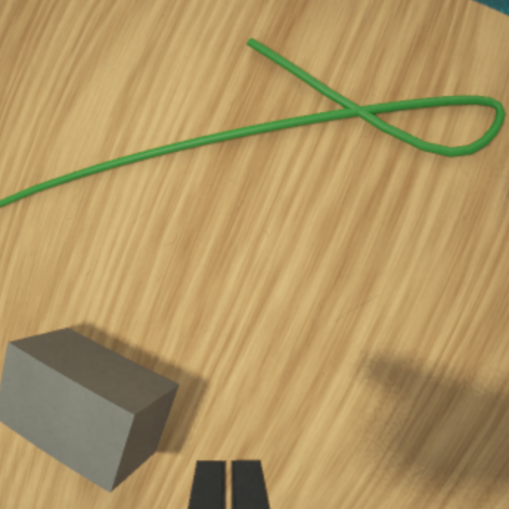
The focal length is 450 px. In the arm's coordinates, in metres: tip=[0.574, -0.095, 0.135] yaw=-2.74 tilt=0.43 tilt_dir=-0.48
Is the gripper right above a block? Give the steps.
Block: pixel (84, 404)
Going straight down, the gripper lands at: (289, 378)
Gap right in the picture ≈ -0.079 m
Gap up in the picture ≈ -0.005 m
Picture right, in the arm's axes = (cos(yaw), sin(yaw)) = (cos(-2.74), sin(-2.74)) = (-0.920, -0.391)
Picture up, in the arm's axes = (-sin(yaw), cos(yaw)) = (0.391, -0.920)
Move = gap right · picture right + gap up · picture up = -0.079 · (-0.920, -0.391) + (-0.005) · (0.391, -0.920) = (0.071, 0.035) m
New position = tip + move = (0.574, -0.095) + (0.071, 0.035) = (0.645, -0.060) m
Distance to move = √(0.071² + 0.035²) = 0.079 m
Lined up (within 0.02 m)? 0.079 ≥ 0.02, so no
